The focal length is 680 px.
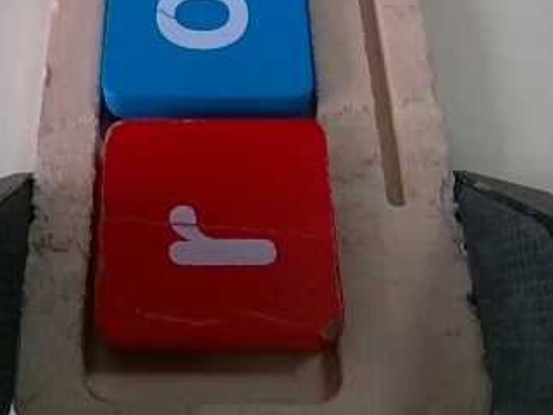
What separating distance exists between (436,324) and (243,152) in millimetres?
35

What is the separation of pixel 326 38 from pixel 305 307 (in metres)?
0.046

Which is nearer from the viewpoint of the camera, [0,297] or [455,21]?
[0,297]

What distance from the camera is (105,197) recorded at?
0.093 meters

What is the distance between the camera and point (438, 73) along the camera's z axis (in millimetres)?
123

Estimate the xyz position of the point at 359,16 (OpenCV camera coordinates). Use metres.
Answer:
(0.013, -0.032, 0.113)

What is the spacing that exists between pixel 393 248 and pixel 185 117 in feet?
0.115

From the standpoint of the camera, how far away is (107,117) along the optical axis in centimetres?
10.1

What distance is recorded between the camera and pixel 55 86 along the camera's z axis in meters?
0.100

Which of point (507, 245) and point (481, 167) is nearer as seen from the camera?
point (507, 245)

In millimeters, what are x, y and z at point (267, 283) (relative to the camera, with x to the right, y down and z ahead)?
(-1, 9, 88)

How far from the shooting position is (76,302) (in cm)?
9.1

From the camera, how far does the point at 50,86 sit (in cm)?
10.0

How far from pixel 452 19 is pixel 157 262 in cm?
7.4

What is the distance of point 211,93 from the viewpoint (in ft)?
0.322

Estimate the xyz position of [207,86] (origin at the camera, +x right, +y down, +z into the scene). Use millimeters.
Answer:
(-10, -18, 99)

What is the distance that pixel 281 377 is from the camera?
0.301 ft

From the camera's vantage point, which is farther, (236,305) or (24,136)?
(24,136)

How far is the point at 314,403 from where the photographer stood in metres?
0.091

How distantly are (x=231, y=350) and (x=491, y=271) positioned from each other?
3.6 cm

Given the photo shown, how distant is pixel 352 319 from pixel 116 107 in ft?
0.146
